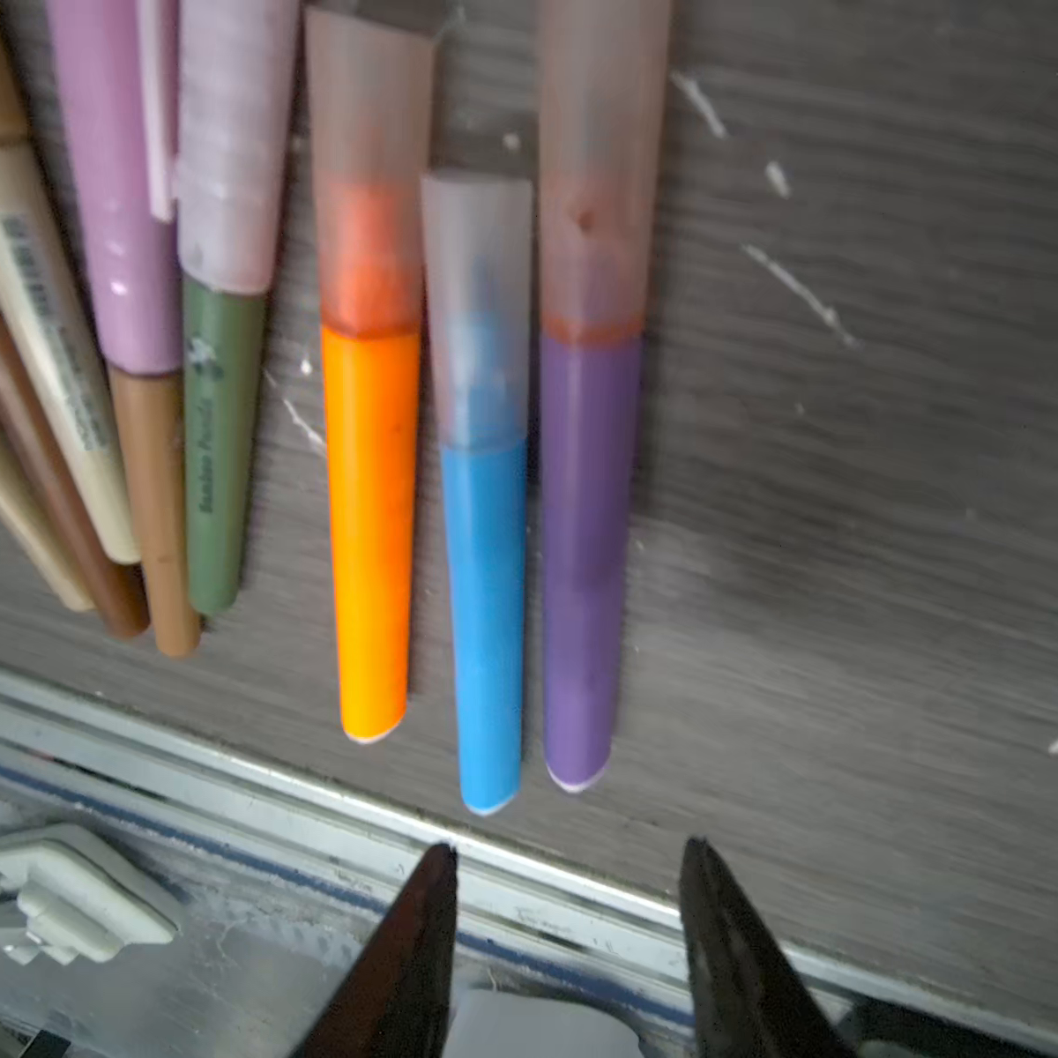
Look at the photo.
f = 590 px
Question: distance from camera to the orange pen? A rough figure will do.
Answer: Approximately 11 centimeters.

Question: Could you work out the distance between the orange pen at (369, 523) and the translucent cap at (477, 274)? A rough figure will do.
Answer: Around 5 centimeters, point to point.

